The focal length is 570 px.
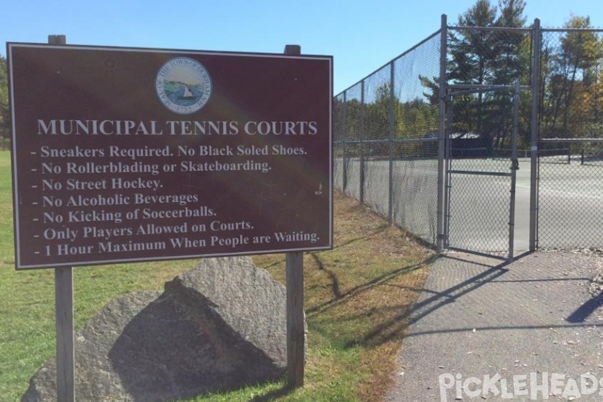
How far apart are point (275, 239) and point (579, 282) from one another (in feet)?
12.2

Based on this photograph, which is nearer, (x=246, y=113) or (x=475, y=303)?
(x=246, y=113)

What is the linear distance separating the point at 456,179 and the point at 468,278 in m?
12.5

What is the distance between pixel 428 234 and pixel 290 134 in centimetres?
511

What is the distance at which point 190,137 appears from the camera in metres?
3.48

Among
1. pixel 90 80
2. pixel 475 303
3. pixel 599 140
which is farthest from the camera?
pixel 599 140

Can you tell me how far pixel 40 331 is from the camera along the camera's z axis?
17.8ft

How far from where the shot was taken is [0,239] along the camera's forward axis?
10.9 m

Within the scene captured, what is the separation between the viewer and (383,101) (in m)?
10.7

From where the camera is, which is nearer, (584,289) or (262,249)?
(262,249)

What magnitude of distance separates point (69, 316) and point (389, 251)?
529 cm

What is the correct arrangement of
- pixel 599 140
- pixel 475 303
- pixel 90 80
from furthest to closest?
1. pixel 599 140
2. pixel 475 303
3. pixel 90 80

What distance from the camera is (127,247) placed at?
11.2 feet

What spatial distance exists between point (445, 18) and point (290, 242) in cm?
439

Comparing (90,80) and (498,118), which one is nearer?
(90,80)

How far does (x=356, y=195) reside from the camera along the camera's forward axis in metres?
14.7

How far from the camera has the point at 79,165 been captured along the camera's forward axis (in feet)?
10.8

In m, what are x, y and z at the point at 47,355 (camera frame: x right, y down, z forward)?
(-2.13, 1.30, 4.81)

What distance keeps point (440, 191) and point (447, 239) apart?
27.5 inches

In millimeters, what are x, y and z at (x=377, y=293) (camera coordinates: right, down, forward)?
(788, 950, 5899)

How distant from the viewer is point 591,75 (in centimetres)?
790

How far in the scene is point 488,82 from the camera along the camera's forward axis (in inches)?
426

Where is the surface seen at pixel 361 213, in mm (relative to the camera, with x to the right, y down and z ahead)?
(1280, 266, 12102)
